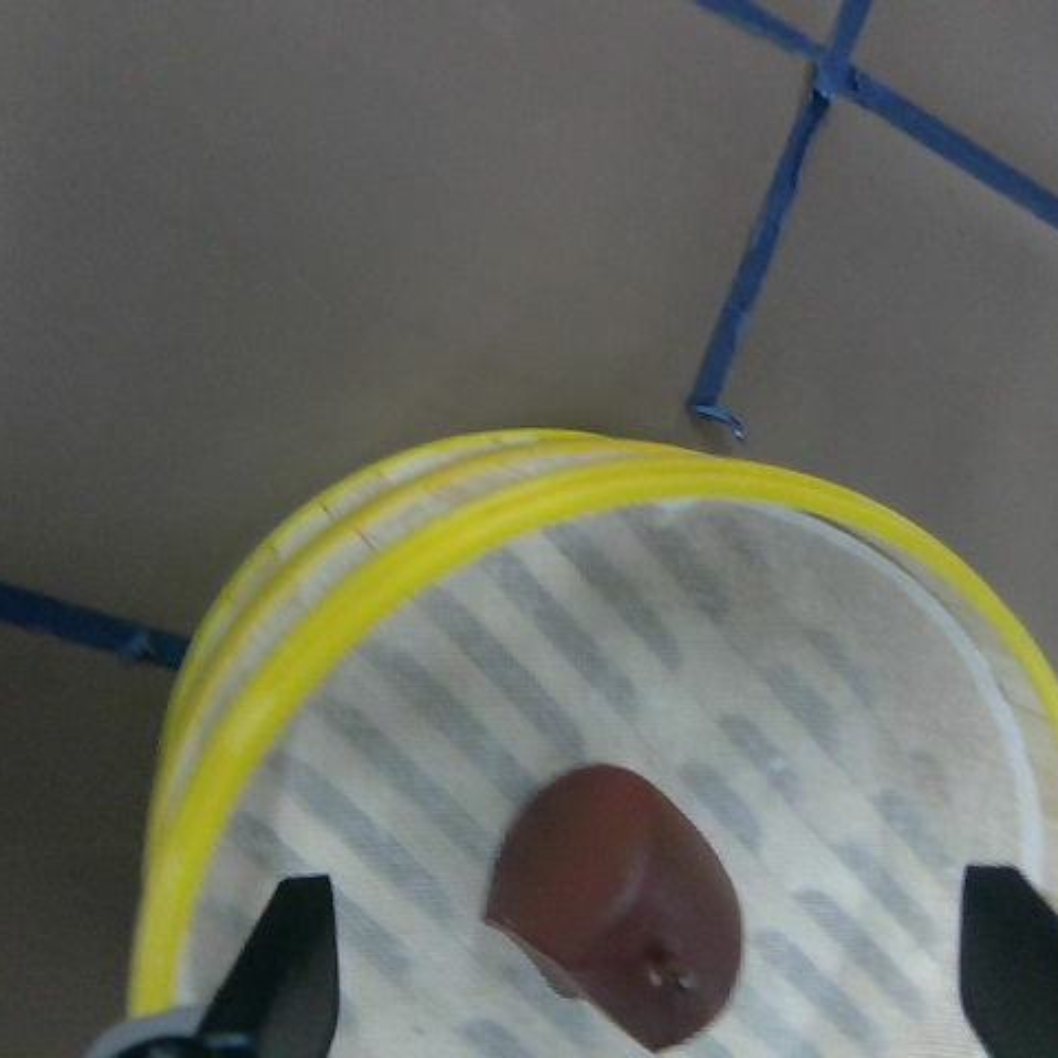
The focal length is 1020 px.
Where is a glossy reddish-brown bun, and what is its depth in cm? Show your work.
Location: (611, 891)
Opposite edges: (524, 806), (722, 1004)
Apparent size = sqrt((722 - 524)^2 + (1004 - 806)^2) = 280 px
Actual size: about 6.2 cm
Distance = focal length * actual size / apparent size = 1020 * 6.2 / 280 = 22.6 cm
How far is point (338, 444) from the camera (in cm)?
30.2
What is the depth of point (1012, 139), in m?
0.359
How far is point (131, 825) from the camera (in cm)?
29.8
